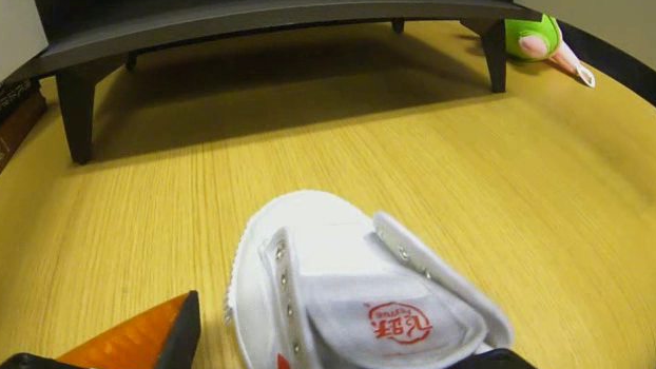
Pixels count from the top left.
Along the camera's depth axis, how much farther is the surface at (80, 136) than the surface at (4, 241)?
62mm
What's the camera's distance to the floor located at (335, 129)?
290mm
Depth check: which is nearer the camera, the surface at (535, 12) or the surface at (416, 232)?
the surface at (416, 232)
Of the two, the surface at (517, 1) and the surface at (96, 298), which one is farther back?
the surface at (517, 1)
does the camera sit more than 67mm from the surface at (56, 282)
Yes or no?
yes
